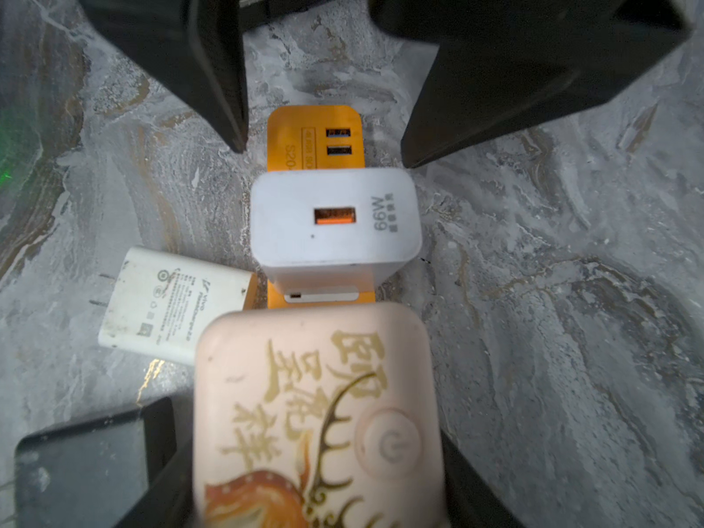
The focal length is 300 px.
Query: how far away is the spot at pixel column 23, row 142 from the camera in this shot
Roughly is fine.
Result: Around 15 cm.
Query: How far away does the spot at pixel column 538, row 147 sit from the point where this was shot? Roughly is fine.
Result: Around 21 cm.
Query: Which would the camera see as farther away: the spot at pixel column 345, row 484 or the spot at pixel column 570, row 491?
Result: The spot at pixel column 570, row 491.
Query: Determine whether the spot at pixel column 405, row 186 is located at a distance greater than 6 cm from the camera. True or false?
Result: True.
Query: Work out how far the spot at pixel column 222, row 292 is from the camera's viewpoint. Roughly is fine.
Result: Around 13 cm.
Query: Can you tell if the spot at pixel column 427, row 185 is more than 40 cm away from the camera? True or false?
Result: False.
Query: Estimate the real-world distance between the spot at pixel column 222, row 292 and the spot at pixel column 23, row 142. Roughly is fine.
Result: Around 15 cm.
